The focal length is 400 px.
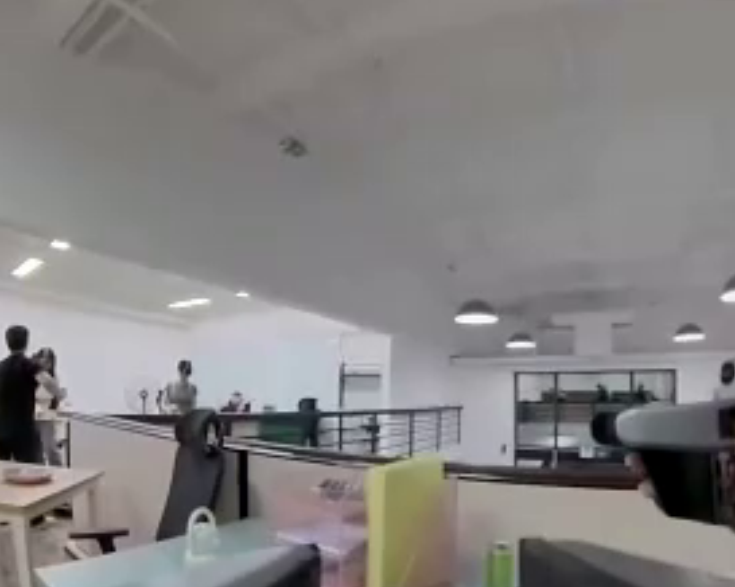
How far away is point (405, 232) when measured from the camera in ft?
15.723

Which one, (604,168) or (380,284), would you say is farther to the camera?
(380,284)

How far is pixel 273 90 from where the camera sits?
3061mm

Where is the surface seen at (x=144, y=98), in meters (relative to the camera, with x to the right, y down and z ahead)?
(-1.695, -1.501, 2.829)

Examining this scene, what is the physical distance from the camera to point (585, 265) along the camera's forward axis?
4.887 metres

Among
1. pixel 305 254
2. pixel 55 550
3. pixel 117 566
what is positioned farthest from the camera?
pixel 305 254

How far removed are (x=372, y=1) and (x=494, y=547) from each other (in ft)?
9.374

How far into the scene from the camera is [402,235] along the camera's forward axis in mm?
4868

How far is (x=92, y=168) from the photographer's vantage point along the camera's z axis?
2556mm

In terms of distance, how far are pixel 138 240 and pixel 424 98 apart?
2369 millimetres

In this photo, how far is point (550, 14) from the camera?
216.6 cm

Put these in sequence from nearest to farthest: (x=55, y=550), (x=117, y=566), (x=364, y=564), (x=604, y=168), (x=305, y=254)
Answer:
(x=364, y=564) < (x=117, y=566) < (x=55, y=550) < (x=604, y=168) < (x=305, y=254)

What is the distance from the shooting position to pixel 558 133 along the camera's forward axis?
120.78 inches

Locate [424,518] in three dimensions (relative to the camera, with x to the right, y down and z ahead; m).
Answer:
(0.116, 0.484, 0.785)

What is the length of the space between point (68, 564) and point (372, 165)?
11.923ft

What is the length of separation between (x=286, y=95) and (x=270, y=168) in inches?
32.72

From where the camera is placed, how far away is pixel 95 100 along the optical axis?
253.5 cm

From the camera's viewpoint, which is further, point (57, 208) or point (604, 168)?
point (604, 168)

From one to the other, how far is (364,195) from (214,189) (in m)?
1.532

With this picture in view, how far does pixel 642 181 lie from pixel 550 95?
4.631ft

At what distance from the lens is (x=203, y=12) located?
2.397 meters

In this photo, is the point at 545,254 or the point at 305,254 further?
the point at 545,254

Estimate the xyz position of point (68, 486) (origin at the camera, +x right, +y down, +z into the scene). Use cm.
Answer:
(-140.9, 83.9, 154.6)
